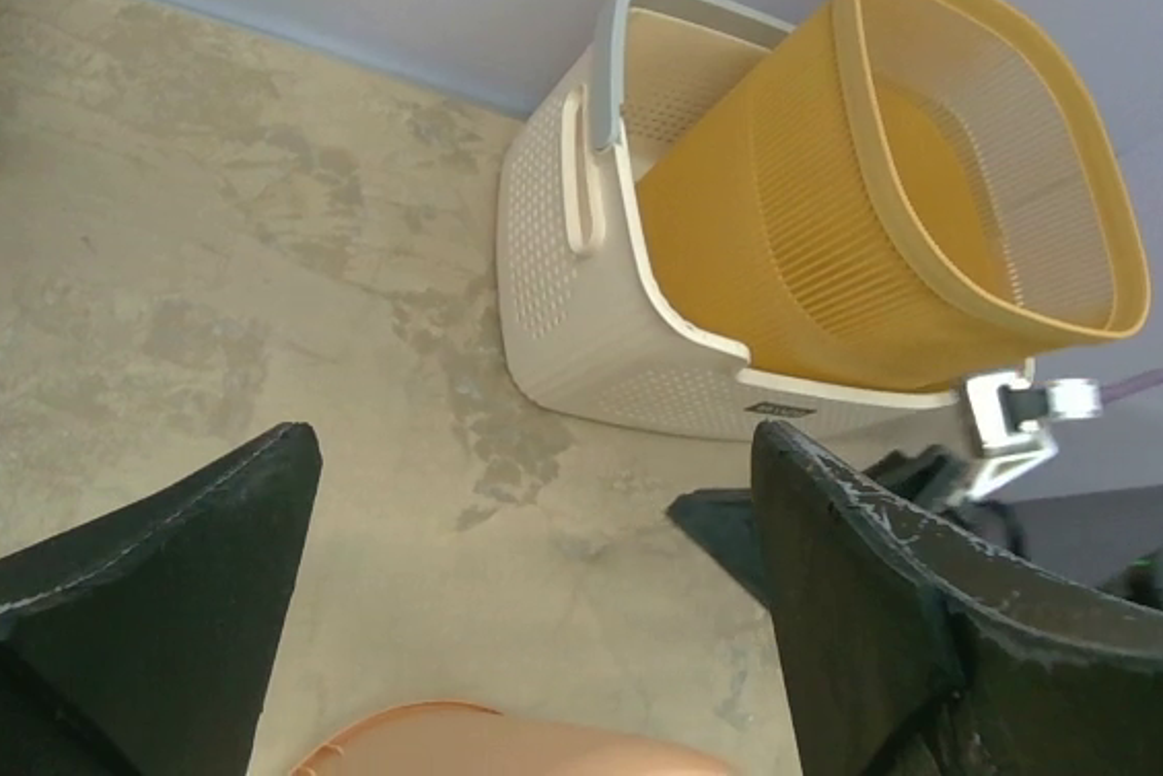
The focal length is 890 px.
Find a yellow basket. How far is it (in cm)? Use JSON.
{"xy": [894, 235], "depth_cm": 46.0}
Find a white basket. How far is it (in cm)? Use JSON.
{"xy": [616, 363], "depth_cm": 55.8}
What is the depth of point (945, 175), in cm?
69.0
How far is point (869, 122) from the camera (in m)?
0.463
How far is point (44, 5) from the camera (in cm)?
56.6
